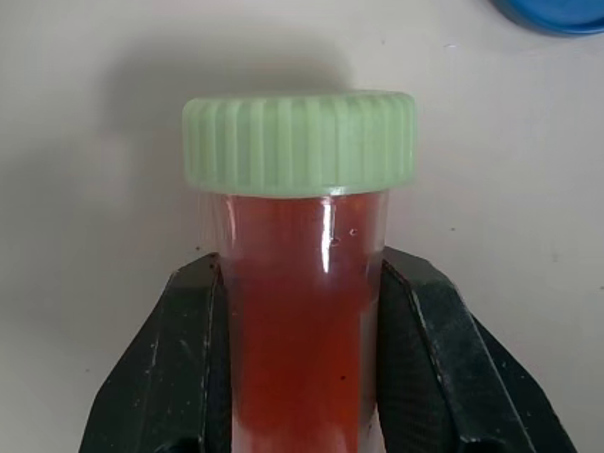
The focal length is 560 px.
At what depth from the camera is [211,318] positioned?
73 millimetres

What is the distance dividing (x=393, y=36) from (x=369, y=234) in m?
0.036

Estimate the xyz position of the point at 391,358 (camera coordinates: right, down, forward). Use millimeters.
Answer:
(12, 19, 81)

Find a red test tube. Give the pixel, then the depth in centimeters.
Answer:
(298, 344), 8.2 centimeters

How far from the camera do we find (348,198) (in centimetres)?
7.9

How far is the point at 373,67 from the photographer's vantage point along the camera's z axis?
0.098 meters

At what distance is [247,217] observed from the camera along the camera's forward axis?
0.263 ft

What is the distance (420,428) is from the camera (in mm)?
70

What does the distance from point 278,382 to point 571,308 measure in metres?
0.057

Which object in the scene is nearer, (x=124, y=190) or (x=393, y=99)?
(x=393, y=99)

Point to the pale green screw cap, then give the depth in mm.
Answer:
(301,140), 72 mm

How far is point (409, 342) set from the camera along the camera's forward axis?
74mm

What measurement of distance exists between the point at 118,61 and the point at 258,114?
0.128ft

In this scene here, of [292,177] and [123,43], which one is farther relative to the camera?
[123,43]

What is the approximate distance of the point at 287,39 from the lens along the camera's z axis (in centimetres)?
9.6

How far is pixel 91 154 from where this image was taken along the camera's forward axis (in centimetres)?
9.9

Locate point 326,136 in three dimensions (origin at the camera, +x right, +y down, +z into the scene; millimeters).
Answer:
(3, -11, 72)

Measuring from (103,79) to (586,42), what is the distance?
82 millimetres
